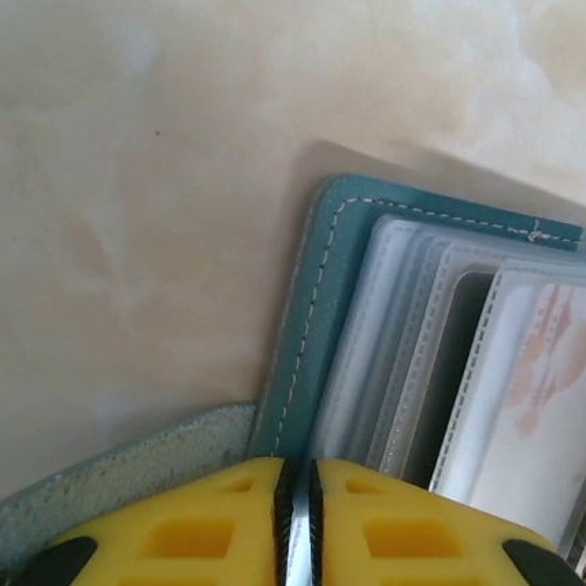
fingertip aim correction toward the stitched teal cover seen at (312, 310) (inches) = right by 0.1, up by 1.3
